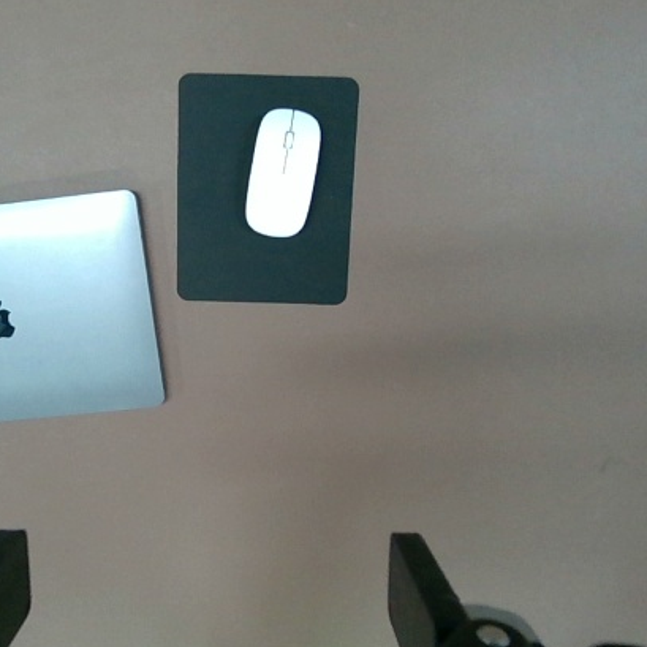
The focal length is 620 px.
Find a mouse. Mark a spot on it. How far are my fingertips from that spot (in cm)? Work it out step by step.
Where the fingertips would meet: pixel (208, 564), depth: about 16.4 cm
Mouse: pixel (285, 152), depth: about 54.8 cm
Forward = object depth - fingertip depth = 54.8 - 16.4 = 38.4 cm
Right of the fingertips: about 4.5 cm
Down from the fingertips: about -22.3 cm
Straight-line distance = sqrt(forward^2 + right^2 + down^2) = sqrt(38.4^2 + 4.5^2 + (-22.3)^2) = 44.6 cm
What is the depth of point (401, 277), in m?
0.595
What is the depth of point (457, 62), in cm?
55.2
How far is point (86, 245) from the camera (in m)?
0.581
